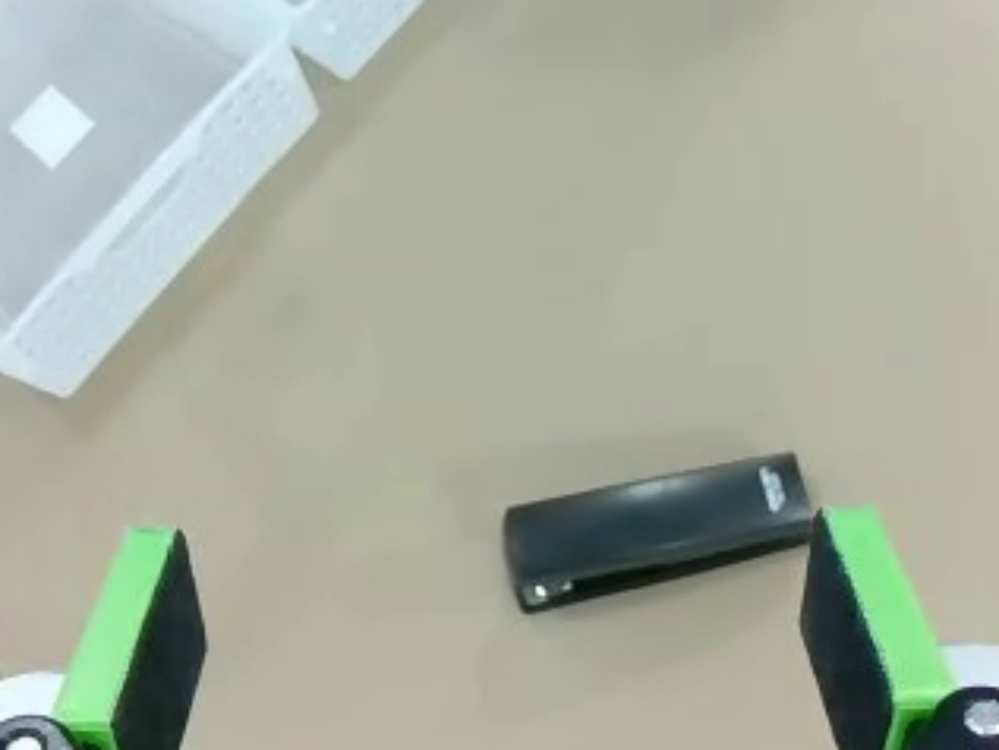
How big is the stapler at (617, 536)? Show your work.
Physical size ~ 11.3 cm
Opposite edges: (508, 564), (805, 490)
Size in the image = sqrt((805 - 508)**2 + (564 - 490)**2) = 306 px
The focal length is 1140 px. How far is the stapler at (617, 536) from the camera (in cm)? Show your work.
Distance from the camera = focal length * physical size / size in the image = 1140 * 11.3 / 306 = 42.1 cm
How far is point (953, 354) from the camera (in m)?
0.443
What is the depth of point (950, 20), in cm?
51.3
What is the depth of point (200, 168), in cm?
51.6
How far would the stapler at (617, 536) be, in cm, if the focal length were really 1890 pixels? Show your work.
Distance from the camera = focal length * physical size / size in the image = 1890 * 11.3 / 306 = 69.8 cm
